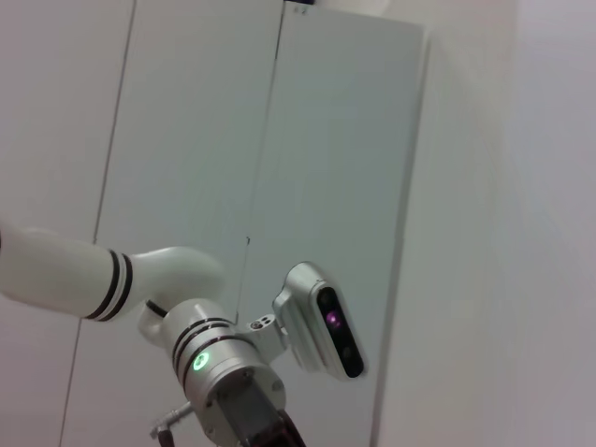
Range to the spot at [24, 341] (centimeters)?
Estimated at 144.0 centimeters.
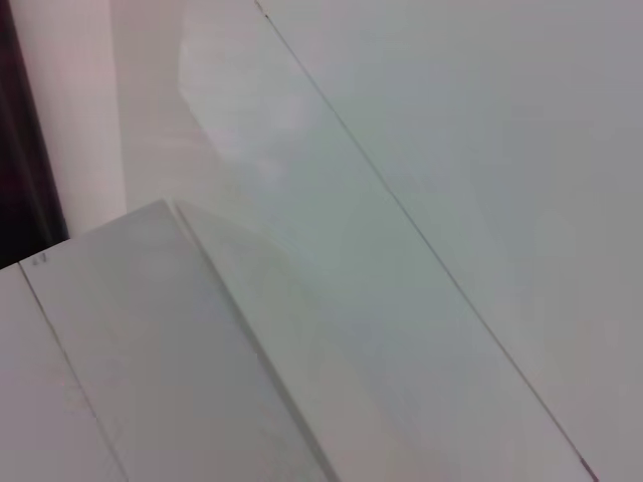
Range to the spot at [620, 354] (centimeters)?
Estimated at 52.7 centimeters.
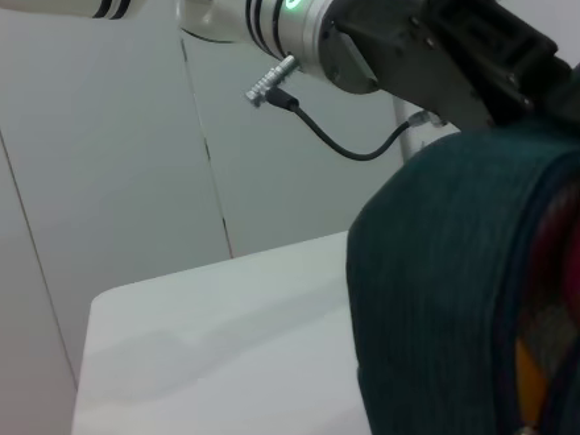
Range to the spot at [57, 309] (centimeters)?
Estimated at 167.0 centimeters.
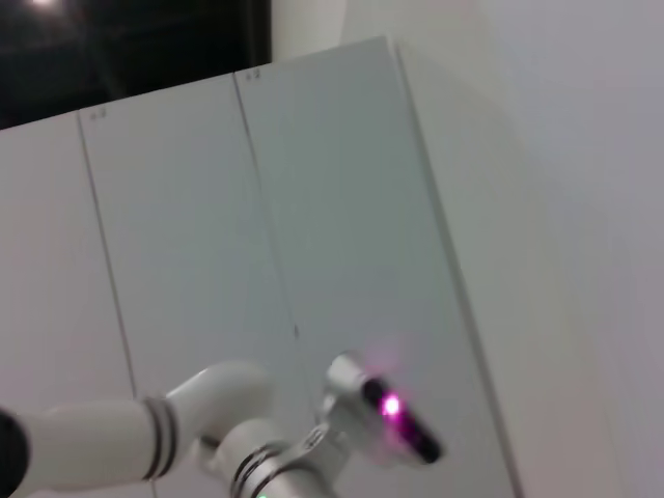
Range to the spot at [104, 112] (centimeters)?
Estimated at 148.6 centimeters.
